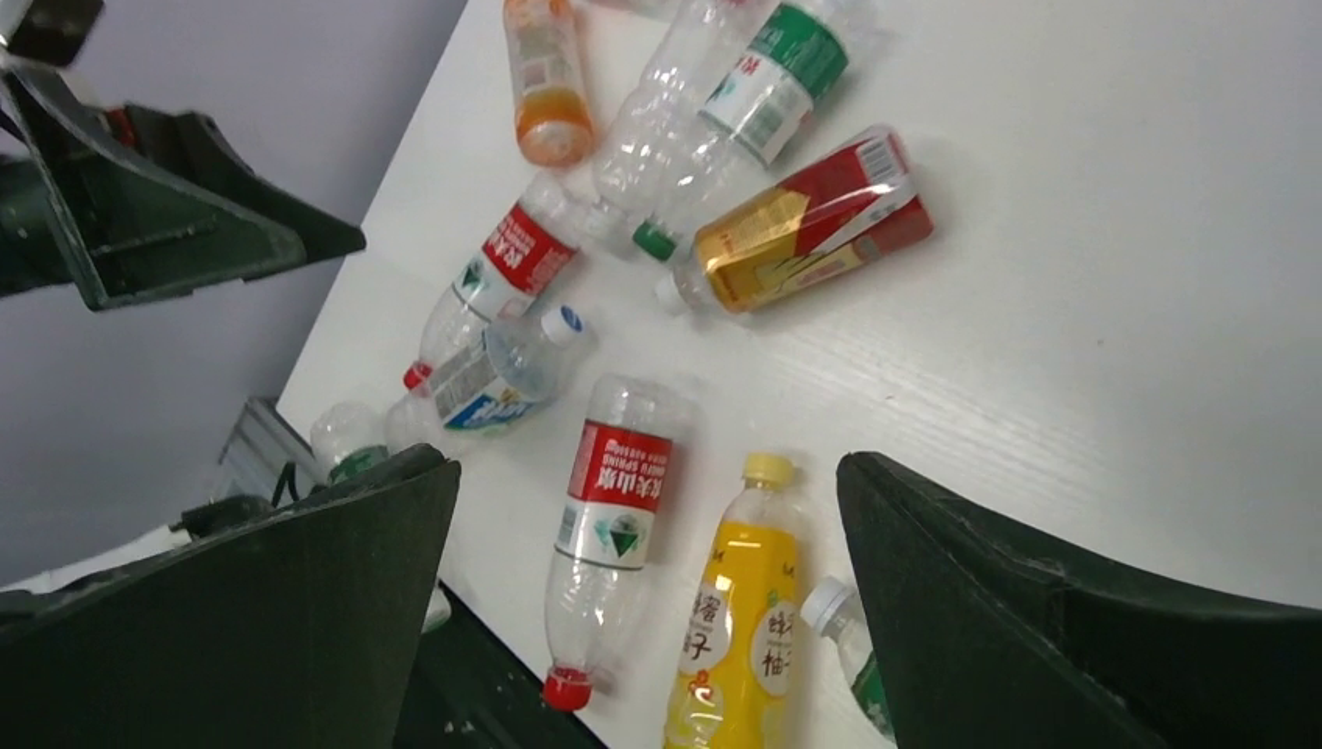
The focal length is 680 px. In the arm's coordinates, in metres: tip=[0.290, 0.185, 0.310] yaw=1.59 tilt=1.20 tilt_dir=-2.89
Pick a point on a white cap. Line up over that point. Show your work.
White cap: at (828, 596)
Where the gripper would land: (913, 518)
Offset right in the image ≈ -0.040 m
Offset up in the image ≈ -0.043 m
Image right, in the arm's axes = (cos(yaw), sin(yaw)) = (cos(1.59), sin(1.59)) = (-0.019, 1.000)
Image up, in the arm's axes = (-sin(yaw), cos(yaw)) = (-1.000, -0.019)
Move = offset right · image right + offset up · image up = -0.040 · (-0.019, 1.000) + (-0.043) · (-1.000, -0.019) = (0.044, -0.039) m
New position = tip + move = (0.290, 0.185) + (0.044, -0.039) = (0.334, 0.146) m
Distance to move = √(0.044² + (-0.039)²) = 0.059 m
Lined up before the move (within 0.02 m)? 0.059 ≥ 0.02, so no
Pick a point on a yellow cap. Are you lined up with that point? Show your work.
Yellow cap: at (769, 467)
Where the gripper would land: (913, 518)
Offset right in the image ≈ -0.076 m
Offset up in the image ≈ 0.031 m
Image right, in the arm's axes = (cos(yaw), sin(yaw)) = (cos(1.59), sin(1.59)) = (-0.019, 1.000)
Image up, in the arm's axes = (-sin(yaw), cos(yaw)) = (-1.000, -0.019)
Move = offset right · image right + offset up · image up = -0.076 · (-0.019, 1.000) + 0.031 · (-1.000, -0.019) = (-0.030, -0.077) m
New position = tip + move = (0.290, 0.185) + (-0.030, -0.077) = (0.260, 0.108) m
Distance to move = √((-0.030)² + (-0.077)²) = 0.083 m
Lined up (within 0.02 m)? 0.083 ≥ 0.02, so no
